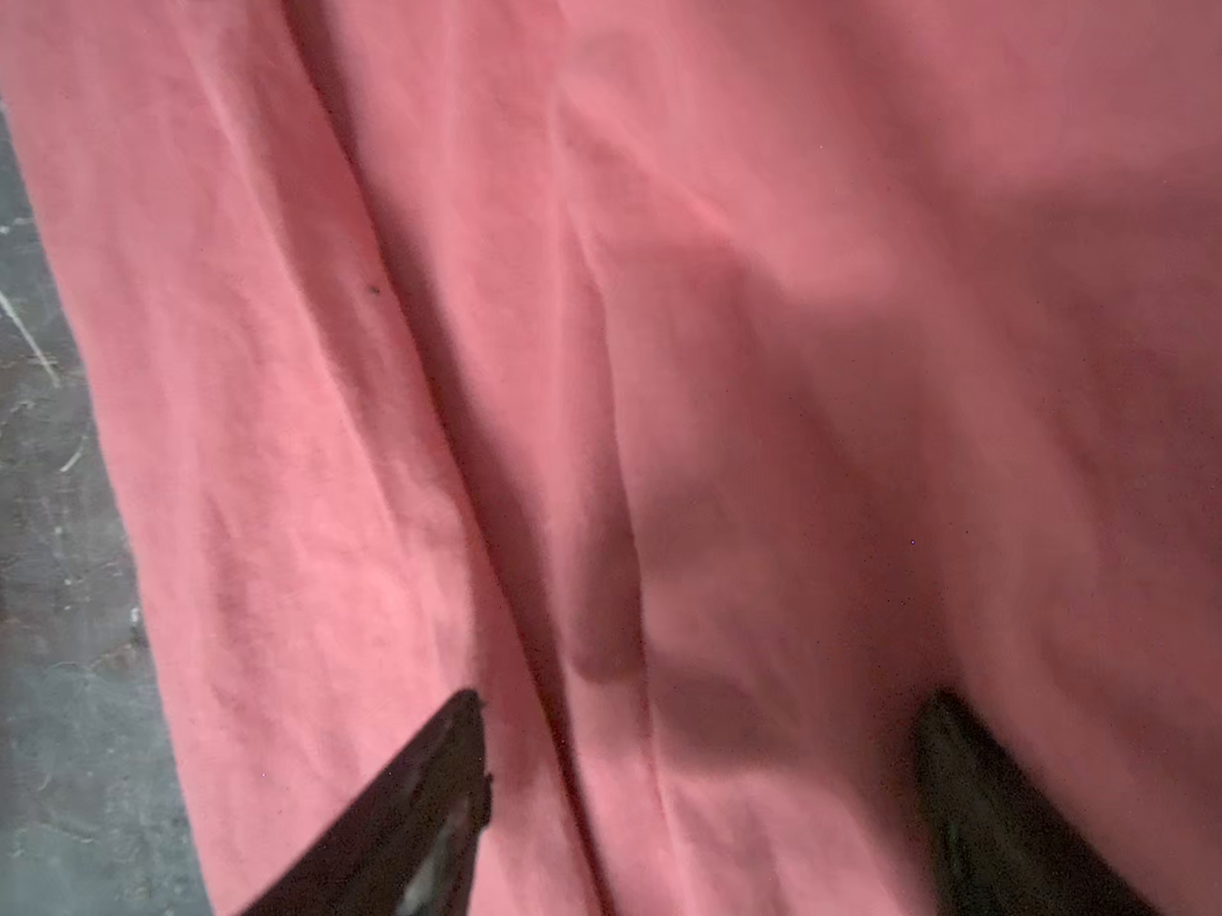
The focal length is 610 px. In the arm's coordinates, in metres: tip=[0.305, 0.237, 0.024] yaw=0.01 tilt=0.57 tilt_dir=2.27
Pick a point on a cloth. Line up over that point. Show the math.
Cloth: at (1023, 253)
Where the gripper would land: (717, 688)
Gap right in the picture ≈ 0.045 m
Gap up in the picture ≈ 0.066 m
Picture right, in the arm's axes = (cos(yaw), sin(yaw)) = (cos(0.01), sin(0.01)) = (1.000, 0.010)
Picture up, in the arm's axes = (-sin(yaw), cos(yaw)) = (-0.010, 1.000)
Move = gap right × picture right + gap up × picture up = 0.045 × (1.000, 0.010) + 0.066 × (-0.010, 1.000) = (0.044, 0.066) m
Target = tip + move = (0.305, 0.237) + (0.044, 0.066) = (0.349, 0.303) m
Length of the move = √(0.044² + 0.066²) = 0.079 m
Lined up to begin with (within 0.02 m)? 0.079 ≥ 0.02, so no
